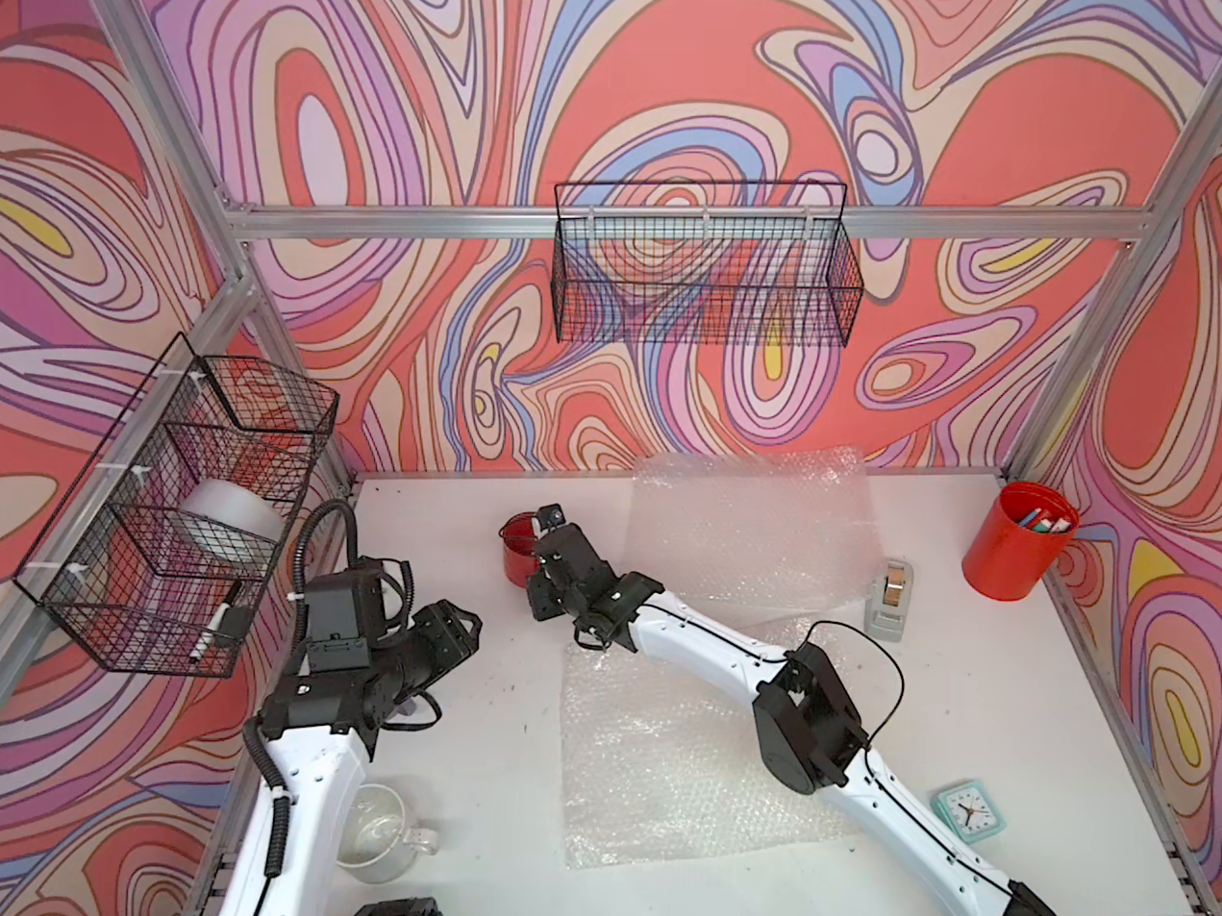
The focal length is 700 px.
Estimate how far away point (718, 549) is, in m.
1.119
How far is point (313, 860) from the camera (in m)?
0.457
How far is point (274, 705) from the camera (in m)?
0.536
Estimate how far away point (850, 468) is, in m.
1.197
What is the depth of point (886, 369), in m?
1.122
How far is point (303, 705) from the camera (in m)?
0.536
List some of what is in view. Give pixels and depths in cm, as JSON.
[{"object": "red pen holder cup", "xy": [1013, 553], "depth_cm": 98.8}]
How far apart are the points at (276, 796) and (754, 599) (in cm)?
71.9
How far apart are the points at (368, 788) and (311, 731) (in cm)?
31.3
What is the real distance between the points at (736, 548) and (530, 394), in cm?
41.7
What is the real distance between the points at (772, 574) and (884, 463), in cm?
35.7
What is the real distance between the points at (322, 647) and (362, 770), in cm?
11.7
